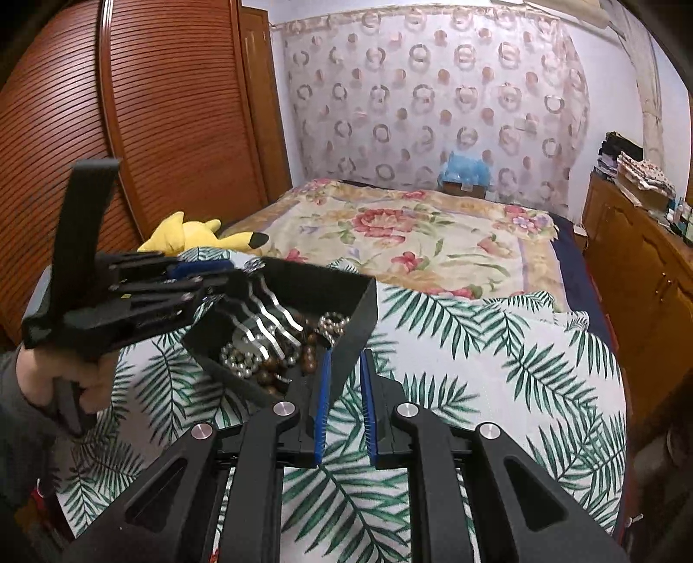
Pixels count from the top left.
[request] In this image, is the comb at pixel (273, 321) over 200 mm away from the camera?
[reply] Yep.
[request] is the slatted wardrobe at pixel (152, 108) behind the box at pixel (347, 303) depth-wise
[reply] Yep.
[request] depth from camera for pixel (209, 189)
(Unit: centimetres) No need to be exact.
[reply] 102 cm, roughly.
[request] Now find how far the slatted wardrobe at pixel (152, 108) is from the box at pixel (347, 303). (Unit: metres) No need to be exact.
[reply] My estimate is 1.07 m.
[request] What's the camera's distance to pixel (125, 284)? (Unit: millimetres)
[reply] It's roughly 125 mm from the lens.
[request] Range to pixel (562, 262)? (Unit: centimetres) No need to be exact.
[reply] The depth is 75 cm.
